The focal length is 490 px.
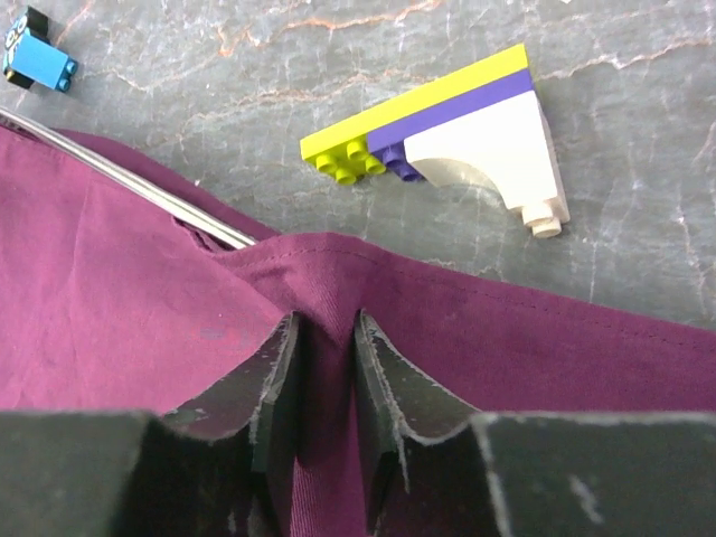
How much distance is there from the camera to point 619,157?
6.94 inches

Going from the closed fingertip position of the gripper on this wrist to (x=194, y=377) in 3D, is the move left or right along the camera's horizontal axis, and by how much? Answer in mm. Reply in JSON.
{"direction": "left", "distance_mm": 63}

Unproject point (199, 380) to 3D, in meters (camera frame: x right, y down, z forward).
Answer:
(-0.070, 0.050, 0.209)

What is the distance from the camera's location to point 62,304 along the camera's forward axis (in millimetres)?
280

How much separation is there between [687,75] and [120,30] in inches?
15.45

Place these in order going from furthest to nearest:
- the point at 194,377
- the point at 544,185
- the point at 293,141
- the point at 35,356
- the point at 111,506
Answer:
the point at 35,356
the point at 293,141
the point at 194,377
the point at 544,185
the point at 111,506

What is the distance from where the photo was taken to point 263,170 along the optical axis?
10.44 inches

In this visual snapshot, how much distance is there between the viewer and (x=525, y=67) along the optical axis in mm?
167

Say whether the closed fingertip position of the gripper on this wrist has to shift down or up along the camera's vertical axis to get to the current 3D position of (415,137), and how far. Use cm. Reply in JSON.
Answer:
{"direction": "up", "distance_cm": 6.7}

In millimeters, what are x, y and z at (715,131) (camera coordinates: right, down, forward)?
(116, -45, 163)

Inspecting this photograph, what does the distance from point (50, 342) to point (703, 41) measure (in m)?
0.340

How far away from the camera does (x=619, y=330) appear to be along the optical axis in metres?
0.162

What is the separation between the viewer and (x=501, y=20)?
21.0 centimetres

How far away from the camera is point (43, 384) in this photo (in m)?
0.268

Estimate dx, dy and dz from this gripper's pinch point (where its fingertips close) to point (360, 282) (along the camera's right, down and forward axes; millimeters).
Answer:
(10, -13, 6)

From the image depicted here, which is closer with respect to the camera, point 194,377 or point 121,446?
point 121,446

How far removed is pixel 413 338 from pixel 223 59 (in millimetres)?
228

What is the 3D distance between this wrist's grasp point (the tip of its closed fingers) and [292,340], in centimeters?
3.2

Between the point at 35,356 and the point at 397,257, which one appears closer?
the point at 397,257

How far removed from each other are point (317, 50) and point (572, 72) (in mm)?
134

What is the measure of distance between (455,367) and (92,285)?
200 mm

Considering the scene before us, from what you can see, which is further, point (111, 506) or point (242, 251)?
point (242, 251)

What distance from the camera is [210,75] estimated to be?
12.08 inches

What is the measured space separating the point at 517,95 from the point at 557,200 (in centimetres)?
3.8

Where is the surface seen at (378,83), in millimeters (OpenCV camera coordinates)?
(10, -90, 237)

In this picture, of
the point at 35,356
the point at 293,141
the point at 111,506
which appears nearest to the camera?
the point at 111,506

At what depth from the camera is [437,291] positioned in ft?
0.602
